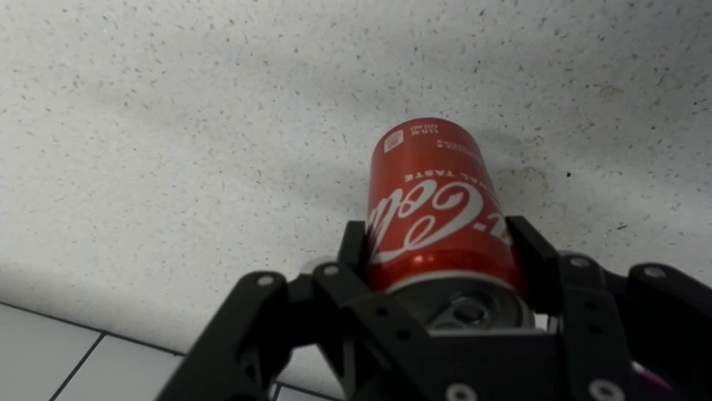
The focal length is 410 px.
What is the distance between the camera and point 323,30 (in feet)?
0.738

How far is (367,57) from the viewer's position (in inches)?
9.04

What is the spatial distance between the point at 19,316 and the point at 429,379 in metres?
0.546

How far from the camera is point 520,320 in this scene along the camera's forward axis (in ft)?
0.422

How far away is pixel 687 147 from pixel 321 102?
0.212 meters

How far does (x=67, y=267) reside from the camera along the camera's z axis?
395 millimetres

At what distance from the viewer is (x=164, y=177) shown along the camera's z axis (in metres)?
0.308

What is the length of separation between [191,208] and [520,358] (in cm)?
29.0

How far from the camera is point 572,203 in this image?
0.263 m

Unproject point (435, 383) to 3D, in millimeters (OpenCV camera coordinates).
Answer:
(14, 33, 72)

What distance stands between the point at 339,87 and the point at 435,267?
0.149 m

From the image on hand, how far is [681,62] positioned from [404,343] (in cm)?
21.9

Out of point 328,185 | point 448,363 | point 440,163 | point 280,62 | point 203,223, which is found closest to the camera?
point 448,363

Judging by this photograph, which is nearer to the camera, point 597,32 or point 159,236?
point 597,32

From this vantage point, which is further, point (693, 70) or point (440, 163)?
point (693, 70)

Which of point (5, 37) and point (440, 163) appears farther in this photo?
point (5, 37)

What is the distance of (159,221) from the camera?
1.106 ft

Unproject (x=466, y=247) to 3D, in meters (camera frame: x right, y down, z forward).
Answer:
(0.034, 0.016, 0.129)

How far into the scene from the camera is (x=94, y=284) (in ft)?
1.330

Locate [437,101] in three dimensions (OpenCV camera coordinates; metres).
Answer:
(0.046, -0.055, 0.238)

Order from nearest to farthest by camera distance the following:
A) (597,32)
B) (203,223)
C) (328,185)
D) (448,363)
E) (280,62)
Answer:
(448,363) → (597,32) → (280,62) → (328,185) → (203,223)

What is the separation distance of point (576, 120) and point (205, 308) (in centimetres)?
35.6

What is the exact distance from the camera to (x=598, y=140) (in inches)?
9.27
